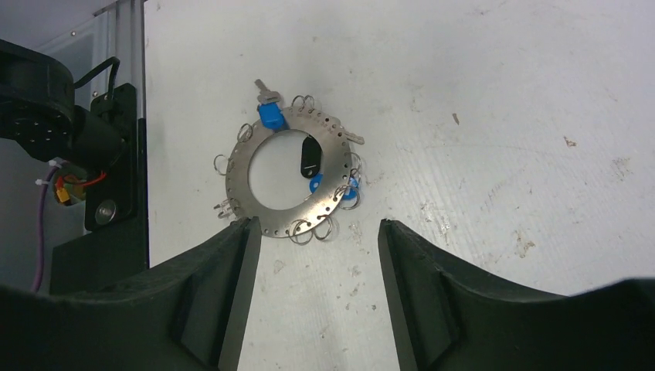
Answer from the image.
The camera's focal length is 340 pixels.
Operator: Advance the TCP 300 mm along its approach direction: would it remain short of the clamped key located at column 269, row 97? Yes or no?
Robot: no
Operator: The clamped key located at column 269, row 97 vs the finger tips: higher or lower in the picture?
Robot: higher
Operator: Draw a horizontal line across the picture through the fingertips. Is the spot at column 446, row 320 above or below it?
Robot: below
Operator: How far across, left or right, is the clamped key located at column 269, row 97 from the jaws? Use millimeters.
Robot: left 61 mm
